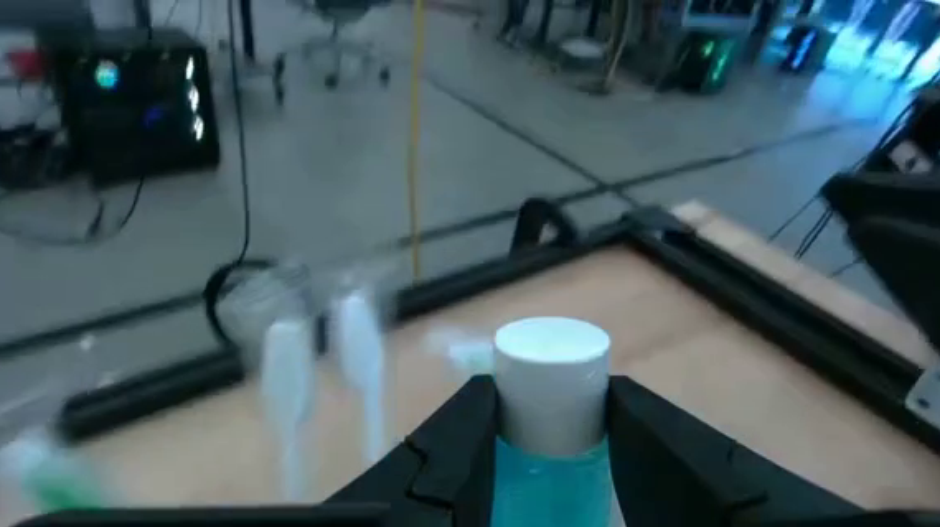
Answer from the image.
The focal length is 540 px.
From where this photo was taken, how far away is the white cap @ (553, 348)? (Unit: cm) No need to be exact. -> 10 centimeters
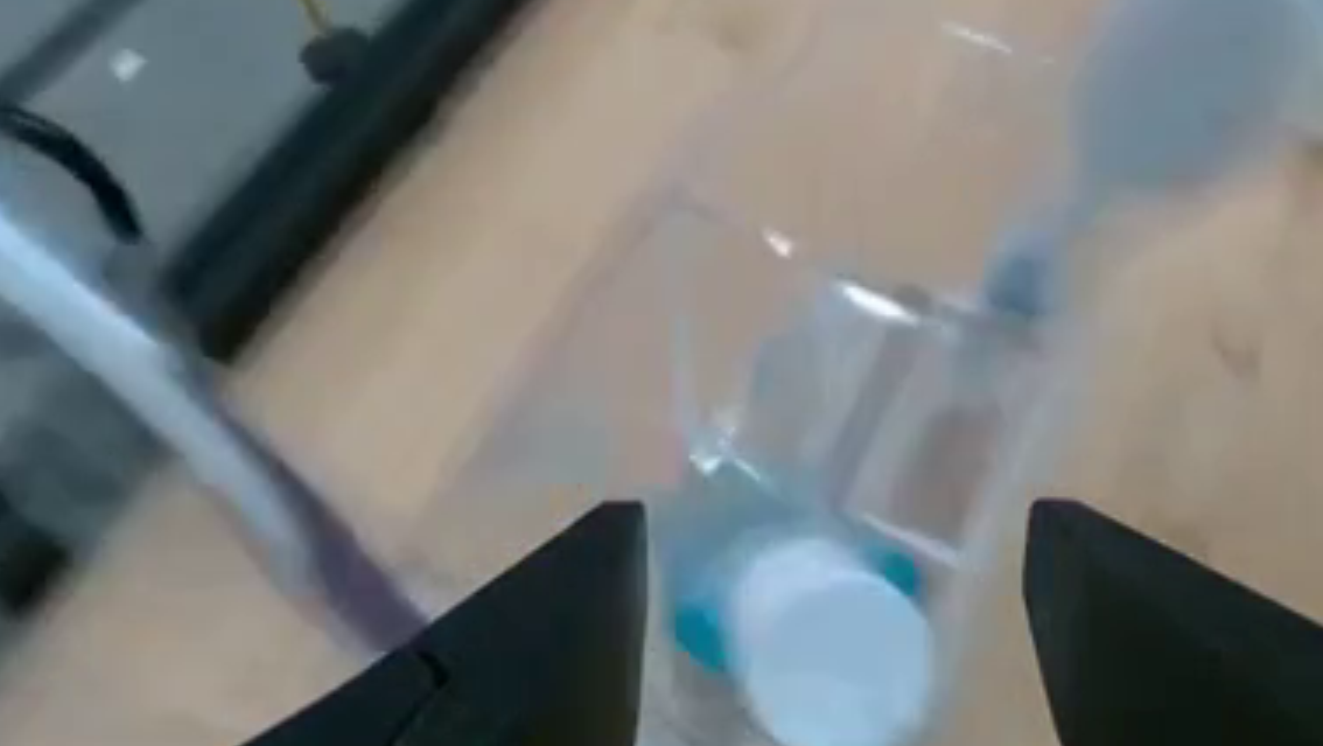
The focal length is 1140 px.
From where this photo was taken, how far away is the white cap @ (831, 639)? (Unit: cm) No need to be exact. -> 13 centimeters
